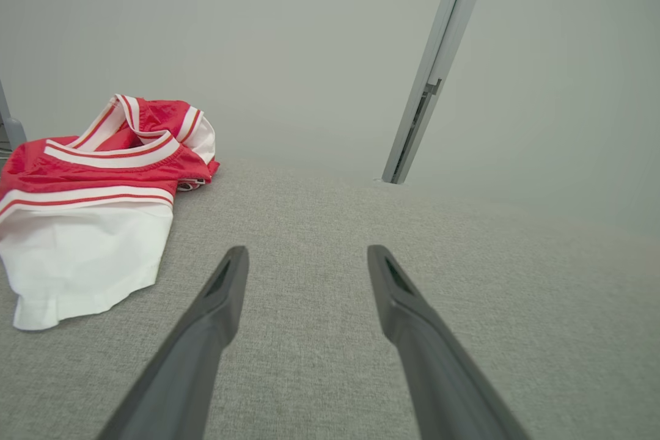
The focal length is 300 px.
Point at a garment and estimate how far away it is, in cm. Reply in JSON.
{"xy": [77, 217], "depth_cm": 22.4}
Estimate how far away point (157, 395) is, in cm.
5.8
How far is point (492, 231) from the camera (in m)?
0.373
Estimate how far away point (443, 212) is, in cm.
39.7
